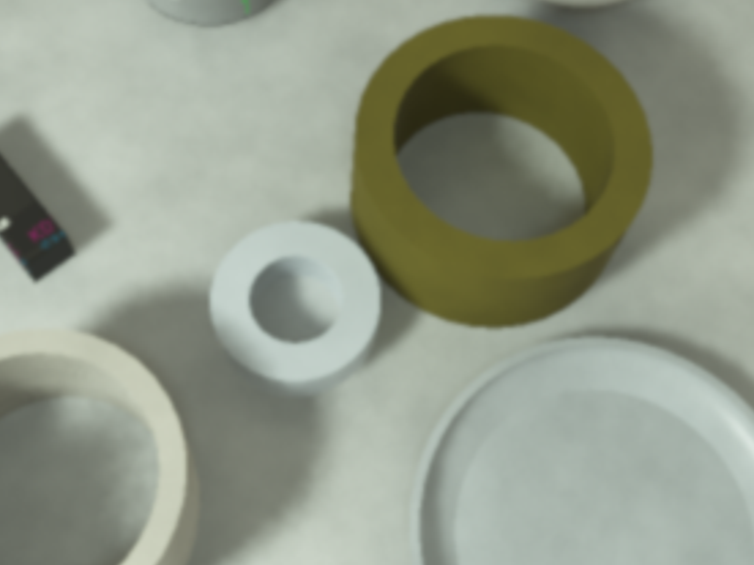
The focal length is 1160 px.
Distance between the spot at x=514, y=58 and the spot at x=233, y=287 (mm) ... 129
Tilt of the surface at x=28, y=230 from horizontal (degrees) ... 0
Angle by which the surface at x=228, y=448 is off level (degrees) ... 0
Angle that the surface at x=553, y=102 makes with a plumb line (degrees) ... 0
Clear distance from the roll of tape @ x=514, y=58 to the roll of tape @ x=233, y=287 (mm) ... 5
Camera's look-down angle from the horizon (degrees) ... 68
